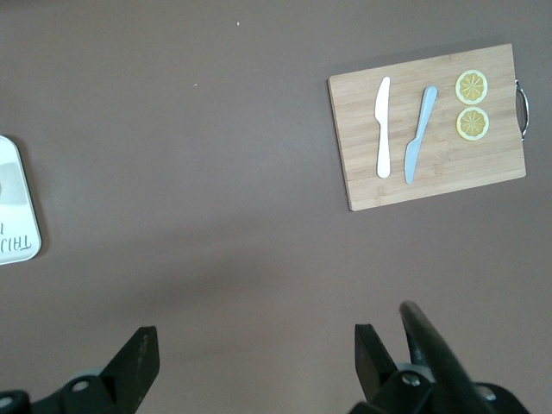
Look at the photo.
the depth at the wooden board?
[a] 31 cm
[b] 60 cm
b
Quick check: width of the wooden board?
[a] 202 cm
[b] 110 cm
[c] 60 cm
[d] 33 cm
d
